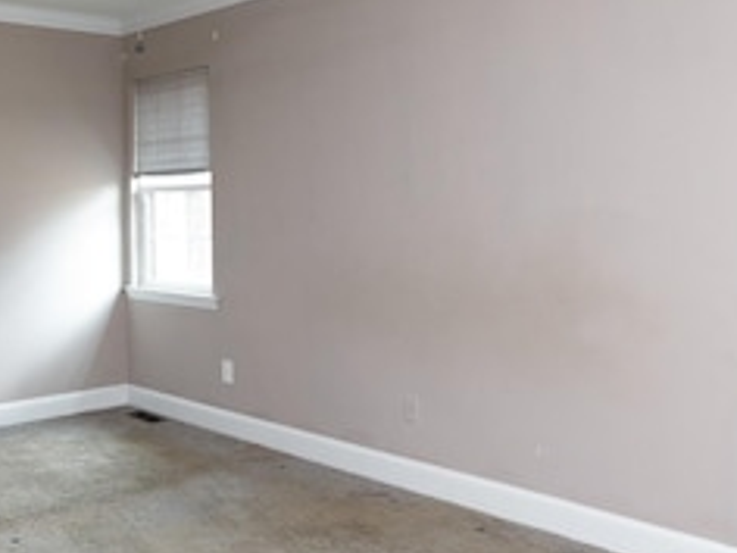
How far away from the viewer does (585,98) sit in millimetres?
3854

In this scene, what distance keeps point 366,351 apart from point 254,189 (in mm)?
1140

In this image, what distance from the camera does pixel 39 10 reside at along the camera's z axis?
17.5 feet

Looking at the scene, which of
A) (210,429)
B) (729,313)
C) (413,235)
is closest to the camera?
(729,313)

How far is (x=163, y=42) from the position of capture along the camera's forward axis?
5.61 meters

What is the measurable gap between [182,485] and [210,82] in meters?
2.30

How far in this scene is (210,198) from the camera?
5444 mm

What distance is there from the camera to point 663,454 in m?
3.75

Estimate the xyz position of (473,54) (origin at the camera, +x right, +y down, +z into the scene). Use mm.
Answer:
(425, -972, 4161)

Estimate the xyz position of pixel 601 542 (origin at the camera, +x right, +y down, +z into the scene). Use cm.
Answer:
(85, 101, 392)

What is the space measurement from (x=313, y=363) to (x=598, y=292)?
63.7 inches

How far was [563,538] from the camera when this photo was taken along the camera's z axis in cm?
400

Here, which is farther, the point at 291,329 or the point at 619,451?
the point at 291,329

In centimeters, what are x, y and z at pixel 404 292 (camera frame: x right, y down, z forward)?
(14, 6, 452)

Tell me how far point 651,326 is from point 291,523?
1622mm

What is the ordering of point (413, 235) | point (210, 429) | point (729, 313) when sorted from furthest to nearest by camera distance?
point (210, 429), point (413, 235), point (729, 313)

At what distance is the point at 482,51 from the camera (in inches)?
163

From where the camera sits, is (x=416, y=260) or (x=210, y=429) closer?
(x=416, y=260)

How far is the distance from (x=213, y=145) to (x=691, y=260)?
2.74 metres

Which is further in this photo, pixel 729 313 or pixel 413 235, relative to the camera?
pixel 413 235

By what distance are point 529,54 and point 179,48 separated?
93.9 inches

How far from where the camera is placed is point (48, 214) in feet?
18.3

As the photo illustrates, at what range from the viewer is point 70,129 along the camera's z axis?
5.65m
